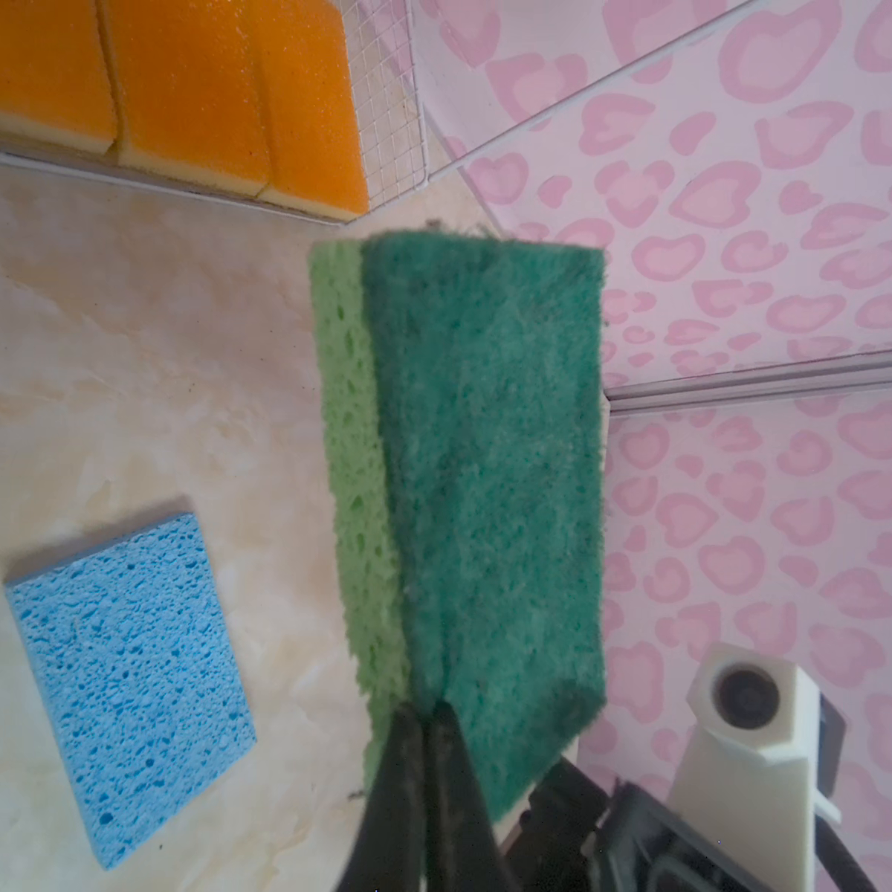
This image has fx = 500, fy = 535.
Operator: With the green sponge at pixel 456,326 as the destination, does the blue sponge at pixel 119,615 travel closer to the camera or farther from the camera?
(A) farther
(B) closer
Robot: B
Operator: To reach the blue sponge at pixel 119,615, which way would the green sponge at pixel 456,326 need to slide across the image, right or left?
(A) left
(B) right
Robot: A
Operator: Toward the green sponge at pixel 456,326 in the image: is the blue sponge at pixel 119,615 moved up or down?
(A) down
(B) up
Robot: B
